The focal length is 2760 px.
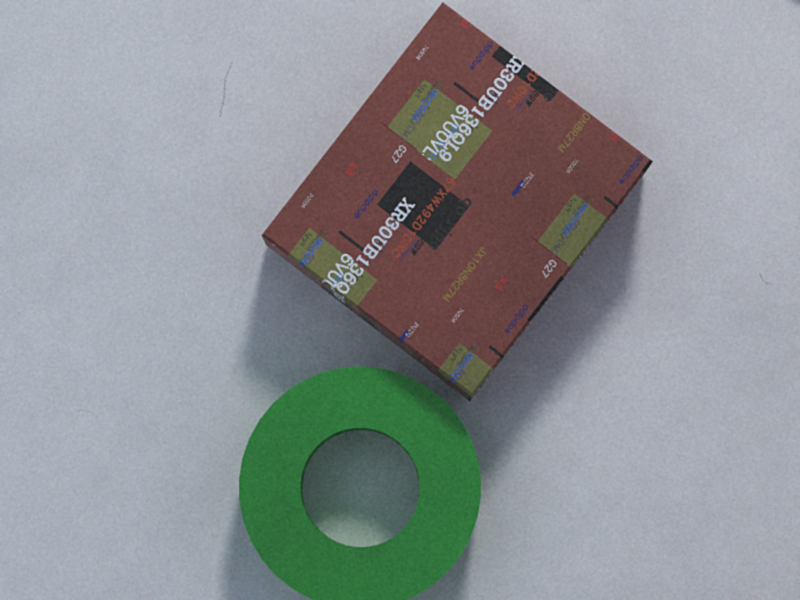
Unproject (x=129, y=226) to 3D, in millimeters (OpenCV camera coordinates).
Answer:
(-75, -20, 764)

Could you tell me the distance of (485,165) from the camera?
0.737 metres

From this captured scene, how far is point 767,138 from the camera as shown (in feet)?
2.513

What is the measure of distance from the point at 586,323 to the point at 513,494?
51mm

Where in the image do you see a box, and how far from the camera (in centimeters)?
(456, 201), 73.6 centimeters

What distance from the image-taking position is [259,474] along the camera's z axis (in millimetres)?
739

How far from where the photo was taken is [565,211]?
73.6cm

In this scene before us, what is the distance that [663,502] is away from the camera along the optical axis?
0.757 meters

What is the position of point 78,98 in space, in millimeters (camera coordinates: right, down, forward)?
(-89, -56, 767)

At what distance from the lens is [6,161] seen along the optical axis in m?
0.765

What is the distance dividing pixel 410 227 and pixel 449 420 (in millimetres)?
53

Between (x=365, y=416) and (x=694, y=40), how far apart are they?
5.54 inches

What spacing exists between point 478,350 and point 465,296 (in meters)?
0.015

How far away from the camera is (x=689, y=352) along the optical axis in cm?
76.1

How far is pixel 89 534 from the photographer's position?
757 millimetres
